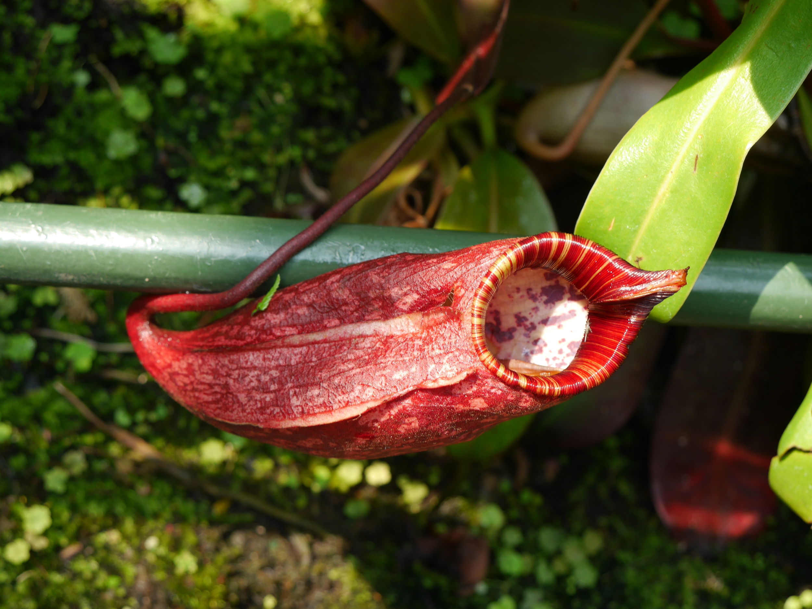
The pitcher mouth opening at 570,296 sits 15cm from the camera.
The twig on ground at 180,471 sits 25cm from the camera.
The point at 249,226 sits 15cm from the camera.
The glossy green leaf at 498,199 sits 22cm from the camera.
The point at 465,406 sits 14cm from the camera.
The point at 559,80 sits 23cm from the camera.
